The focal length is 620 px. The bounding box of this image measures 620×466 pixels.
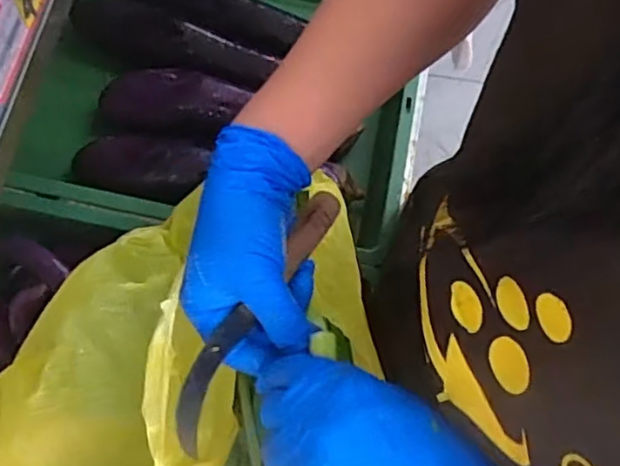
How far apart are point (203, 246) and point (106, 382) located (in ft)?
0.590

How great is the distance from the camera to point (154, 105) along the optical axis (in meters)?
0.634

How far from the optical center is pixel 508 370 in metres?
0.244

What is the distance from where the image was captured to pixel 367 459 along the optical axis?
277 mm

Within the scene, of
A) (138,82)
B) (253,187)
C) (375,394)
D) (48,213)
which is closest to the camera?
(375,394)

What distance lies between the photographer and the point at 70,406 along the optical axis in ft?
1.482

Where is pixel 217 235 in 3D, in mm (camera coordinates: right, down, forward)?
(-51, 1, 341)

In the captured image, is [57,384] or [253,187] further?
[57,384]

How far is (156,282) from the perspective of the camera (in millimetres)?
500

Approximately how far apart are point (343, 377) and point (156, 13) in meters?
0.504

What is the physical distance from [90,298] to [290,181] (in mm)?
218

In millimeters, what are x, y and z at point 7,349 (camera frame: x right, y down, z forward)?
(-277, 107, 563)

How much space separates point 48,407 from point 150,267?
0.128 meters

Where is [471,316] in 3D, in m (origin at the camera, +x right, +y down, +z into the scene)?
(0.067, 0.035, 0.262)

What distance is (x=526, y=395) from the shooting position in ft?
0.773

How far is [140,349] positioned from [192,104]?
0.905ft

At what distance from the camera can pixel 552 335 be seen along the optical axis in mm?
212

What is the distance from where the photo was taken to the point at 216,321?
357mm

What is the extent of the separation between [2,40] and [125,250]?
0.272m

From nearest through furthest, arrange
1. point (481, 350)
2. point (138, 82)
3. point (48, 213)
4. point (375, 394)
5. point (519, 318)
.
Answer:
point (519, 318) → point (481, 350) → point (375, 394) → point (48, 213) → point (138, 82)

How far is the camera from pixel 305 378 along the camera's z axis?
0.305 meters

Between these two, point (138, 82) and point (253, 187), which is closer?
point (253, 187)
